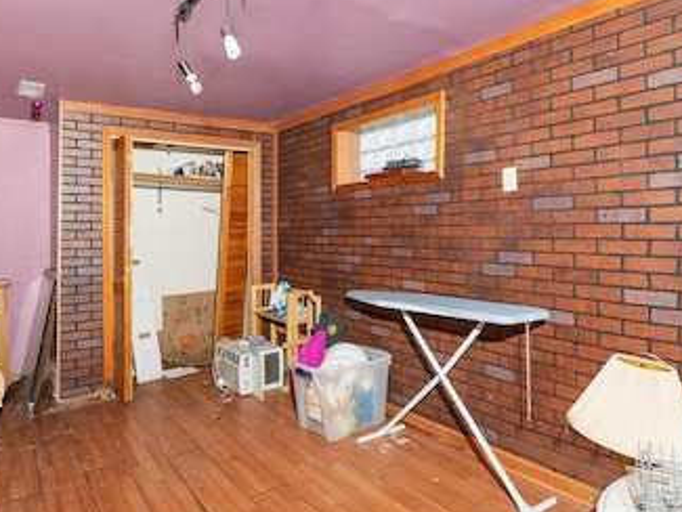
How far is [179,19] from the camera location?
2.18 meters

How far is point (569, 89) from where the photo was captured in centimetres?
229

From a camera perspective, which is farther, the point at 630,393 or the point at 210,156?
the point at 210,156

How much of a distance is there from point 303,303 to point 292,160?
4.54 ft

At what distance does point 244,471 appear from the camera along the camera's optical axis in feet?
8.49

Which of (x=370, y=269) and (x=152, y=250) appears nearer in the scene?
(x=370, y=269)

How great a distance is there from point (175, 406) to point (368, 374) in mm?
1587

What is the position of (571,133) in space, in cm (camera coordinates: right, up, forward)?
(116, 62, 229)

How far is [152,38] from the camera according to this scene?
2443mm

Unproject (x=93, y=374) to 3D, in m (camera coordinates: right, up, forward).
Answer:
(-2.07, -0.99, 3.81)

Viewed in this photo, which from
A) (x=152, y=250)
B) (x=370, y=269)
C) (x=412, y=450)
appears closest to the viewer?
(x=412, y=450)

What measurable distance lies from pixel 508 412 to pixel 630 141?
1.55m

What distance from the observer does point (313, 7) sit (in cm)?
215

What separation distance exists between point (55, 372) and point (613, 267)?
3.96m

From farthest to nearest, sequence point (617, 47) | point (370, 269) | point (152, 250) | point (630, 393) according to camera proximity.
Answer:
point (152, 250) → point (370, 269) → point (617, 47) → point (630, 393)

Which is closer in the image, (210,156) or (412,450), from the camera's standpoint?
(412,450)

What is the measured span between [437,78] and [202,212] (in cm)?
287

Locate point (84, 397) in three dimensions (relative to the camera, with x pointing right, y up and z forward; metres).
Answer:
(-2.06, -1.14, 3.67)

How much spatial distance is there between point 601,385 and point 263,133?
12.7ft

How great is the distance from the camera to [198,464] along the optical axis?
8.69 feet

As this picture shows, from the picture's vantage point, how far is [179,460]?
270 cm

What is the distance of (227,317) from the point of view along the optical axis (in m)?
4.47

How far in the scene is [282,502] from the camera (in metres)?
2.29
